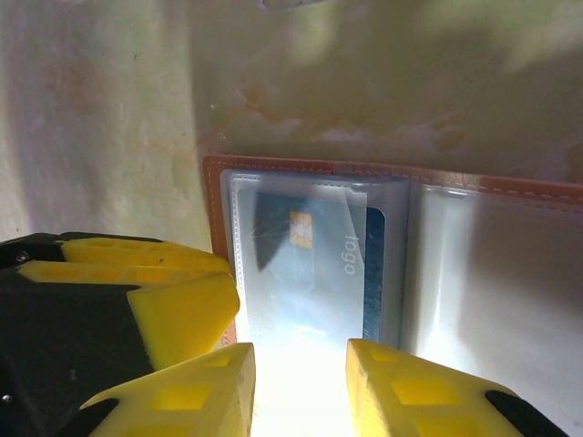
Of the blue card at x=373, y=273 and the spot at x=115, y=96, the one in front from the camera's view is the blue card at x=373, y=273.
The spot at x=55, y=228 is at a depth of 27cm.
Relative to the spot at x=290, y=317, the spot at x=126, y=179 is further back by 7cm.
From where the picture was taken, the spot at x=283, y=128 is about 12cm away.
